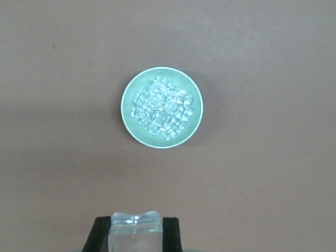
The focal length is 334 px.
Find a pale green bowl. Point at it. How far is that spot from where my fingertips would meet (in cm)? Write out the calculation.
Where the fingertips would meet: pixel (136, 234), depth ≈ 16.4 cm
Pale green bowl: pixel (128, 122), depth ≈ 56.8 cm
Ahead = object depth - fingertip depth = 56.8 - 16.4 = 40.4 cm
Right of the fingertips ≈ -4.0 cm
Down from the fingertips ≈ -4.5 cm
Distance = √(ahead² + right² + down²) = √(40.4² + (-4.0)² + (-4.5)²) = 40.8 cm
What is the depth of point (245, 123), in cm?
59.8
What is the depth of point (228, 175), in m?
0.611
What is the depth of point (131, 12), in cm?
57.5
